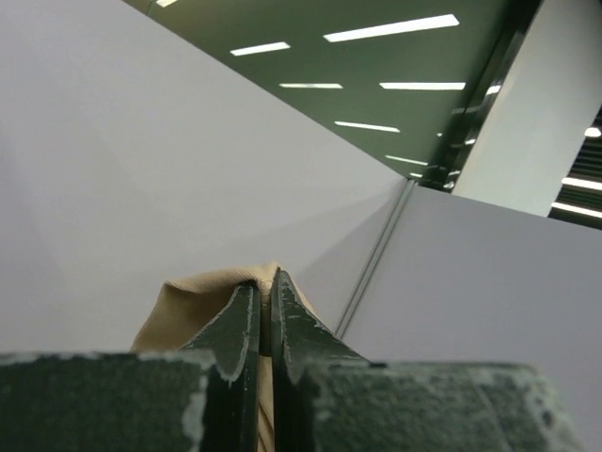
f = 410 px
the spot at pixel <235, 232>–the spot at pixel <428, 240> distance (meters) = 0.6
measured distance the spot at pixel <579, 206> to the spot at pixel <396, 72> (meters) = 2.7
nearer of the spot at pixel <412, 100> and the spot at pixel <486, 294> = spot at pixel <486, 294>
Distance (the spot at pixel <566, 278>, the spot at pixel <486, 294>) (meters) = 0.2
